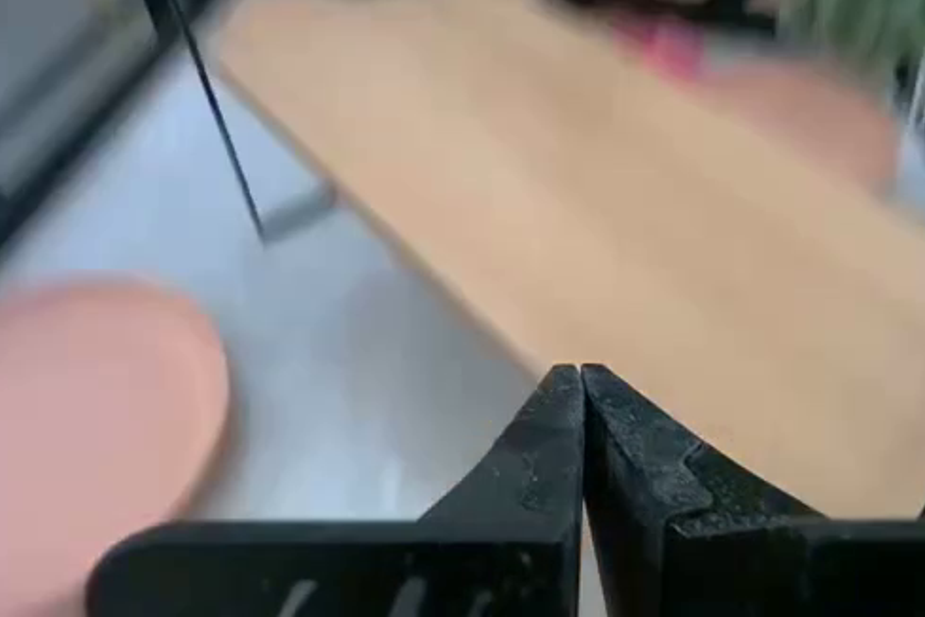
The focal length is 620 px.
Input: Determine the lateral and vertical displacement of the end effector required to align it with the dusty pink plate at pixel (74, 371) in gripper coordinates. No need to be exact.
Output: Go 28 cm to the left and 11 cm down.
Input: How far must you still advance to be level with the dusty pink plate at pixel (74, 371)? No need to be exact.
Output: 22 cm or so.
